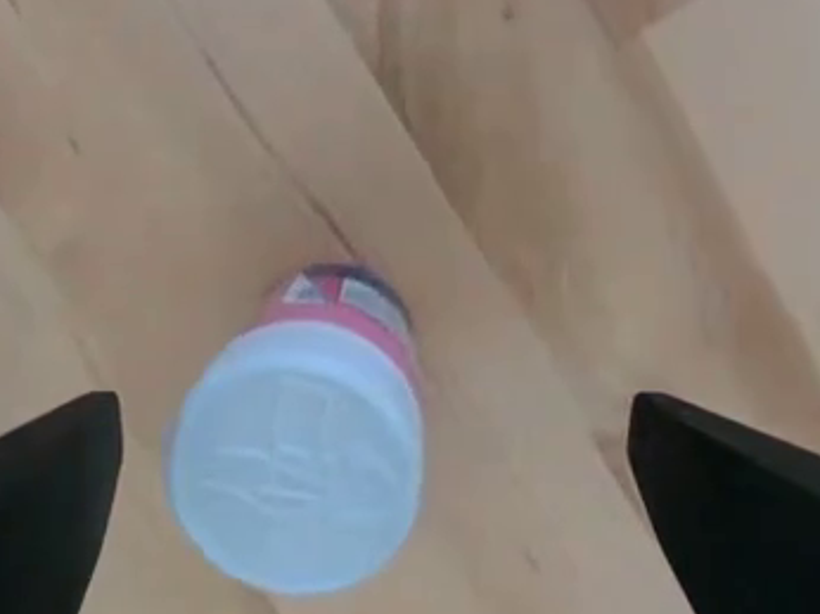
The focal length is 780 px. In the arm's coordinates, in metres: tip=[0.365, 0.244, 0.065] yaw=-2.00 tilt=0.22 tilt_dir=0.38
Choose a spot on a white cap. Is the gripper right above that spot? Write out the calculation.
White cap: at (297, 453)
Where the gripper would land: (384, 420)
Error right in the image ≈ -0.012 m
Error up in the image ≈ -0.005 m
Image right, in the arm's axes = (cos(yaw), sin(yaw)) = (cos(-2.00), sin(-2.00)) = (-0.416, -0.909)
Image up, in the arm's axes = (-sin(yaw), cos(yaw)) = (0.909, -0.416)
Move = error right × image right + error up × image up = -0.012 × (-0.416, -0.909) + (-0.005) × (0.909, -0.416) = (0.000, 0.013) m
Goal = tip + move = (0.365, 0.244) + (0.000, 0.013) = (0.365, 0.257) m
Distance to move = √(0.000² + 0.013²) = 0.013 m
Lined up (within 0.02 m)? 0.013 < 0.02, so yes
